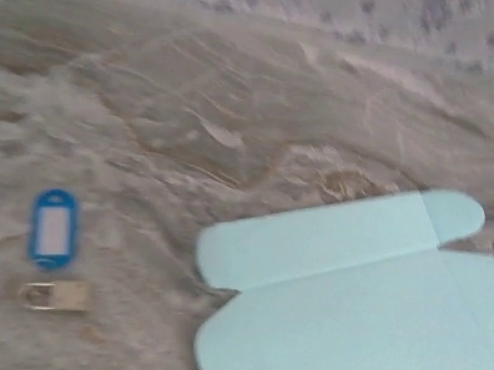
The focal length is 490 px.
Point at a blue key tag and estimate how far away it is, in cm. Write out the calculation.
Location: (55, 212)
Endpoints: (31, 227), (76, 232)
Span in the image = sqrt((76 - 31)^2 + (232 - 227)^2) = 45 px
Real span: about 2.3 cm
Distance from the camera = focal length * real span / span in the image = 490 * 2.3 / 45 = 25.0 cm
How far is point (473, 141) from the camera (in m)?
0.371
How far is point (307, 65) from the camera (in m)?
0.363
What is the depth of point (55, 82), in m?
0.303
